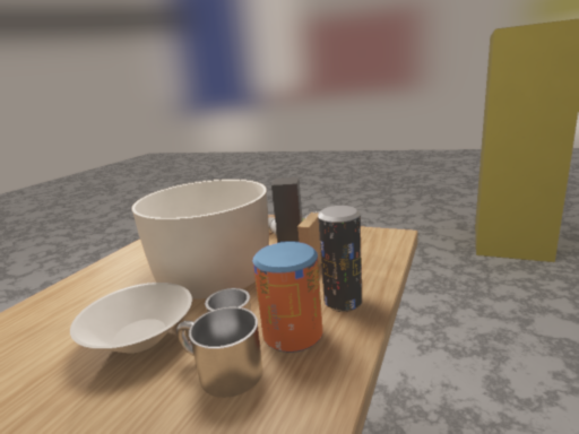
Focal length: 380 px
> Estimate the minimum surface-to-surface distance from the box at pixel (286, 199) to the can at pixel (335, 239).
10.6cm
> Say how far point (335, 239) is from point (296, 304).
9.9cm
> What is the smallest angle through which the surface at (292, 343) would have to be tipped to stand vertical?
0°
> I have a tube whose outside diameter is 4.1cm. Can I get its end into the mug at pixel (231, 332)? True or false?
True
